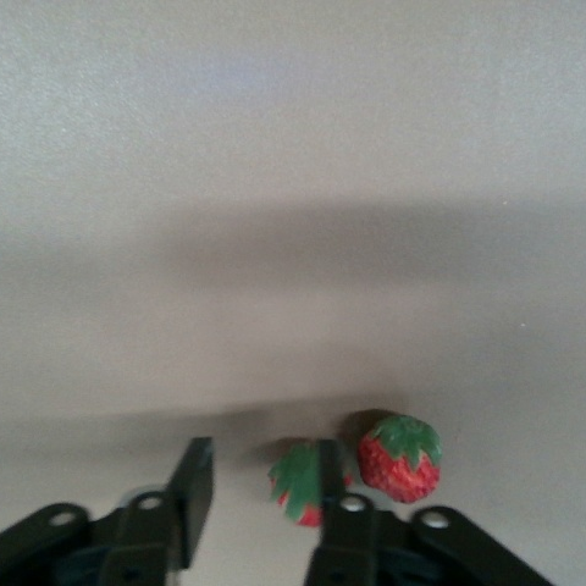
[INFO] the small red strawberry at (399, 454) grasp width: 3.0 centimetres
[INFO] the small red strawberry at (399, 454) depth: 17.2 centimetres
